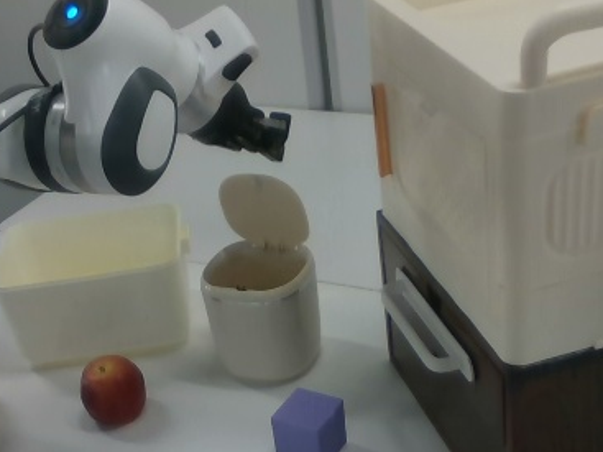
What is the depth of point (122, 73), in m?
0.869
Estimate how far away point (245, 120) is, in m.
1.040
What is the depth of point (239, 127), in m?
1.037
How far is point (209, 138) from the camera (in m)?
1.035
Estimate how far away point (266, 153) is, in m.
1.144
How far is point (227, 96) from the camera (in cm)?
100.5
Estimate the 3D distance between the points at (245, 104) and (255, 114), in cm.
2.3
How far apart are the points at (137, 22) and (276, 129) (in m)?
0.233
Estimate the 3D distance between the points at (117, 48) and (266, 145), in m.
0.289
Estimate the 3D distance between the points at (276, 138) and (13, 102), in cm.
28.7
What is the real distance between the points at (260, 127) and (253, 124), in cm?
0.9
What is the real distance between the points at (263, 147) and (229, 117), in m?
0.104
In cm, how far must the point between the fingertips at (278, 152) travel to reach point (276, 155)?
1.7
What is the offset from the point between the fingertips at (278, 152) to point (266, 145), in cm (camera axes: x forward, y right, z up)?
-5.0, -1.2, -0.2
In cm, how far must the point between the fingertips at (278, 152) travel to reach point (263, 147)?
5.6
